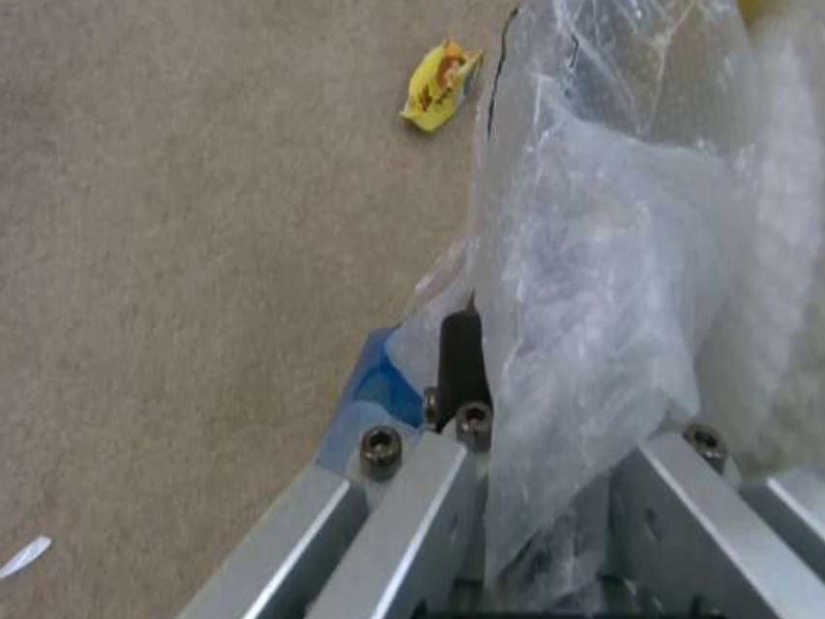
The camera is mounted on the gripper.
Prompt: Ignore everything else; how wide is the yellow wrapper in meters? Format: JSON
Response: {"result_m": 0.053}

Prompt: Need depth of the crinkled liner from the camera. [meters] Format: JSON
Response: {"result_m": 0.096}

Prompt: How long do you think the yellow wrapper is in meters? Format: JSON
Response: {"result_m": 0.089}

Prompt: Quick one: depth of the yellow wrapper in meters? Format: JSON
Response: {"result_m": 0.470}

